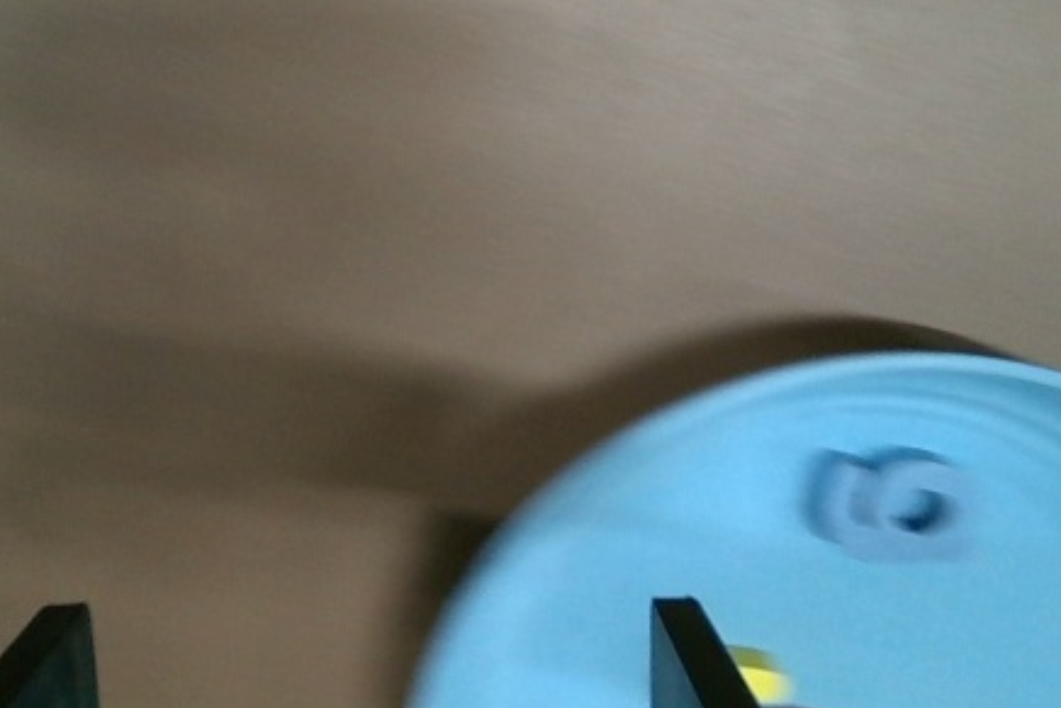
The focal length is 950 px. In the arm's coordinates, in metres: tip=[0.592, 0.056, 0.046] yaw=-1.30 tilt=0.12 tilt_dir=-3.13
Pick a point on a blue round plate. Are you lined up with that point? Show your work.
Blue round plate: at (1040, 636)
Where the gripper would land: (392, 485)
Error right in the picture ~ 0.148 m
Error up in the picture ~ -0.037 m
Picture right, in the arm's axes = (cos(yaw), sin(yaw)) = (cos(-1.30), sin(-1.30)) = (0.267, -0.964)
Picture up, in the arm's axes = (-sin(yaw), cos(yaw)) = (0.964, 0.267)
Move = error right * picture right + error up * picture up = 0.148 * (0.267, -0.964) + (-0.037) * (0.964, 0.267) = (0.004, -0.153) m
Goal = tip + move = (0.592, 0.056) + (0.004, -0.153) = (0.596, -0.097) m
Distance to move = sqrt(0.004**2 + (-0.153)**2) = 0.153 m
Lined up (within 0.02 m)? 0.153 >= 0.02, so no
